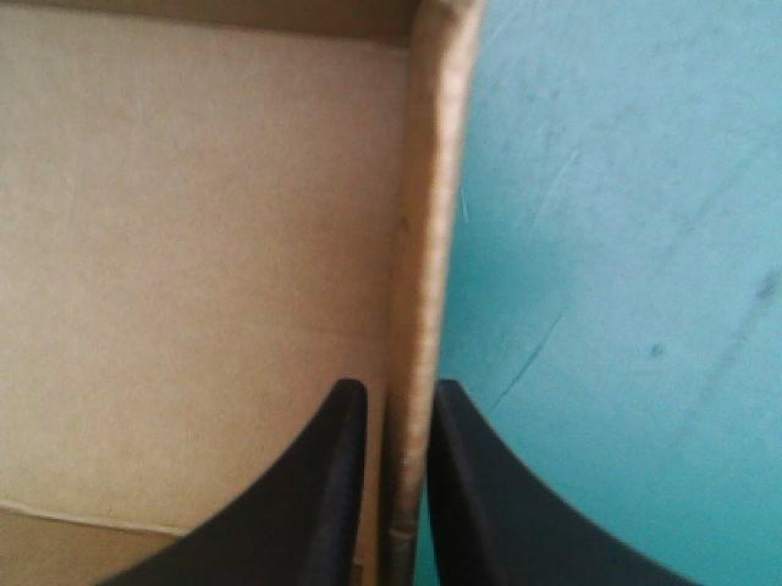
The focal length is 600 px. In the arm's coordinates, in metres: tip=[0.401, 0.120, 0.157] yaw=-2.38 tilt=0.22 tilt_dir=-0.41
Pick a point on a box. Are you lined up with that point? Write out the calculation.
Box: pixel (185, 243)
Spot straight below the gripper: (411, 333)
Offset right in the picture ≈ -0.069 m
Offset up in the picture ≈ 0.027 m
Picture right, in the arm's axes = (cos(yaw), sin(yaw)) = (cos(-2.38), sin(-2.38)) = (-0.724, -0.690)
Picture up, in the arm's axes = (-sin(yaw), cos(yaw)) = (0.690, -0.724)
Move = offset right × picture right + offset up × picture up = -0.069 × (-0.724, -0.690) + 0.027 × (0.690, -0.724) = (0.069, 0.028) m
Goal = tip + move = (0.401, 0.120) + (0.069, 0.028) = (0.470, 0.148) m
Length of the move = √(0.069² + 0.028²) = 0.074 m
Lined up (within 0.02 m)? 0.074 ≥ 0.02, so no
